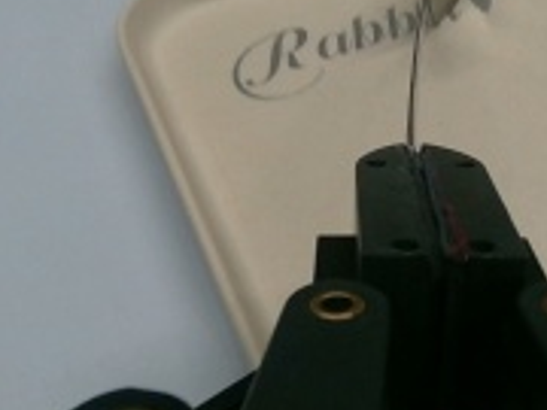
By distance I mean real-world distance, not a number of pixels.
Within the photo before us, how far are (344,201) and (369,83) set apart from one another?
0.05 m

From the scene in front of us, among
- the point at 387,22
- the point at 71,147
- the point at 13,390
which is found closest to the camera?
the point at 13,390

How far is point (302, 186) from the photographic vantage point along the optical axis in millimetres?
184

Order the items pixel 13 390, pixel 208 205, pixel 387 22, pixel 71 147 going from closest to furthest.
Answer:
pixel 13 390
pixel 208 205
pixel 71 147
pixel 387 22

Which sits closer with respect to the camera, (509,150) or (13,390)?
(13,390)

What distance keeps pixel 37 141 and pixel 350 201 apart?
0.321ft

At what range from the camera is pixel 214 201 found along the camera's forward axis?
183 mm

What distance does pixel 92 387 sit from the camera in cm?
15.6

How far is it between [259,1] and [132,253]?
11.0 cm

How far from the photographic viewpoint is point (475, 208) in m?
0.09

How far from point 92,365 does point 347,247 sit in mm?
90

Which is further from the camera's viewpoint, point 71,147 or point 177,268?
point 71,147

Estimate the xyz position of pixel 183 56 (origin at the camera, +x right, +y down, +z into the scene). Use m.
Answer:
(-0.029, -0.050, 0.223)

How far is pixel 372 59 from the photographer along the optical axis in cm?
21.5

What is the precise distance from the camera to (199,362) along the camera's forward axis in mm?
157

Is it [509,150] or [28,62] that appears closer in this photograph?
[509,150]

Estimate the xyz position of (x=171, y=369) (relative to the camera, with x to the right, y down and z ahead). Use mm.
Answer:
(-23, 37, 157)

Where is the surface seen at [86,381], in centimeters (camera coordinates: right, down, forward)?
(-4.2, 4.0, 15.8)

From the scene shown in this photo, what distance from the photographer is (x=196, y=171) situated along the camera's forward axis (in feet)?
0.62

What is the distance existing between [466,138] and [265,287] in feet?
0.25

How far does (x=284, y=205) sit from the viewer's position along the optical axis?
0.18 metres

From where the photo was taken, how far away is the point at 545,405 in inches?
2.50

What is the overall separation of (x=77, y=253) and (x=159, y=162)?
3.6 cm
